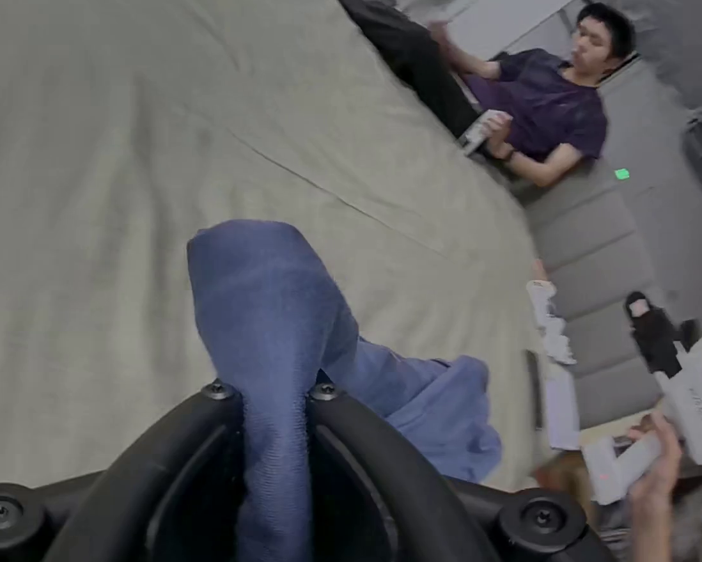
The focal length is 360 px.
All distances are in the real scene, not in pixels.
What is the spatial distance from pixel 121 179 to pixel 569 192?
1.230 metres

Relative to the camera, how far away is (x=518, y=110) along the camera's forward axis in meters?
0.996

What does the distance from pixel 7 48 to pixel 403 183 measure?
507 millimetres

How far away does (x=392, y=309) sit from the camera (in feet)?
1.281

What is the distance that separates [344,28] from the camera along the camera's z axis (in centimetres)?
65.8

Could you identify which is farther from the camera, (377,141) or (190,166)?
(377,141)

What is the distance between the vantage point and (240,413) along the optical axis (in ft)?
0.300

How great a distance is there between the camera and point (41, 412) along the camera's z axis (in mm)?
130

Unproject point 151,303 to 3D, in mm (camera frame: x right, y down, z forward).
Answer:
(-117, 17, 196)

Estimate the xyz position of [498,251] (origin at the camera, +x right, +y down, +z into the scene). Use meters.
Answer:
(0.332, -0.054, 0.786)

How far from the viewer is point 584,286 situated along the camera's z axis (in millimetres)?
971

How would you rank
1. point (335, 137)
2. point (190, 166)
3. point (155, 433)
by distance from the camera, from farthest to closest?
point (335, 137) → point (190, 166) → point (155, 433)

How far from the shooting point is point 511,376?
607 millimetres

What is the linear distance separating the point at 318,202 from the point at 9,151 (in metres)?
0.273

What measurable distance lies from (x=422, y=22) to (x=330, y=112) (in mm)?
3912

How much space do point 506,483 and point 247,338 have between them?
554 millimetres

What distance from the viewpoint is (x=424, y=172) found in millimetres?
617

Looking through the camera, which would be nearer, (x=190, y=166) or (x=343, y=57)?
(x=190, y=166)

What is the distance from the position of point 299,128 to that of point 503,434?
0.523 metres

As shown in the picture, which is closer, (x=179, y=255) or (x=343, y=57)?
(x=179, y=255)

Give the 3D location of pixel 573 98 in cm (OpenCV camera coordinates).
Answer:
(73.9, -52.1, 93.9)

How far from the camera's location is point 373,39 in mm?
731

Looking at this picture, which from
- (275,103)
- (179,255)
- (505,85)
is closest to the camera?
(179,255)
